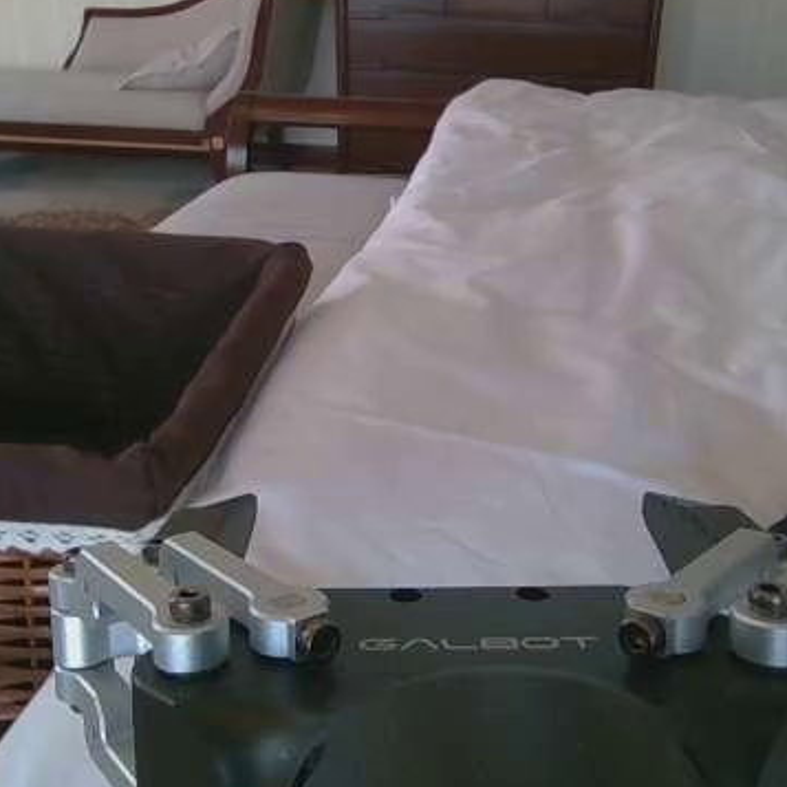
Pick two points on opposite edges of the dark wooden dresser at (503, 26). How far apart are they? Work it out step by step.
Actual size ≈ 109.1 cm
Endpoints: (338, 26), (658, 26)
Apparent size = 658 − 338 = 320 px
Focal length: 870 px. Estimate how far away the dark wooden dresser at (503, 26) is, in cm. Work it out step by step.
Depth = focal length × actual size / apparent size = 870 × 109.1 / 320 = 296.6 cm
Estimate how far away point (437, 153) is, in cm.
111.5
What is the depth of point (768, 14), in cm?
324.8
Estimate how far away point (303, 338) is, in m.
0.529
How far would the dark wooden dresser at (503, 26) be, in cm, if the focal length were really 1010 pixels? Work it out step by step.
Depth = focal length × actual size / apparent size = 1010 × 109.1 / 320 = 344.3 cm
